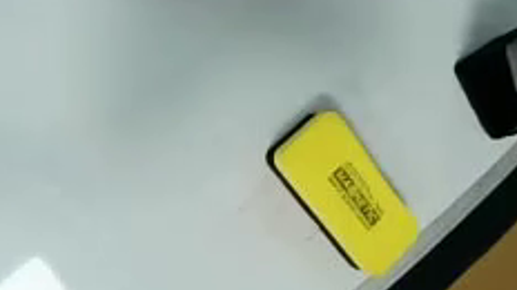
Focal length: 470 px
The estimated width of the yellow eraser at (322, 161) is 5 centimetres.
